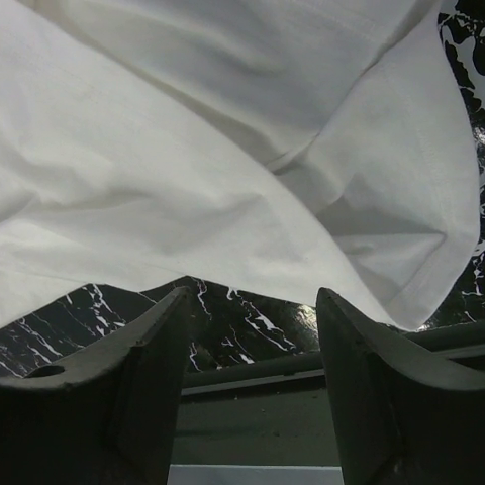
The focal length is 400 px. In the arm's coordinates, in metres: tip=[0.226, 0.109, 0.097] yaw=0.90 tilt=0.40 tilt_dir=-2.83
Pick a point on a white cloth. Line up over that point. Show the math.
White cloth: pixel (268, 147)
Spot straight below the gripper: (297, 209)
Error right in the image ≈ -0.017 m
Error up in the image ≈ 0.029 m
Image right, in the arm's axes = (cos(yaw), sin(yaw)) = (cos(0.90), sin(0.90)) = (0.622, 0.783)
Image up, in the arm's axes = (-sin(yaw), cos(yaw)) = (-0.783, 0.622)
Move = error right · image right + error up · image up = -0.017 · (0.622, 0.783) + 0.029 · (-0.783, 0.622) = (-0.033, 0.005) m
New position = tip + move = (0.226, 0.109) + (-0.033, 0.005) = (0.193, 0.114) m
Length of the move = √((-0.033)² + 0.005²) = 0.033 m
Already lined up (within 0.02 m)? 0.033 ≥ 0.02, so no
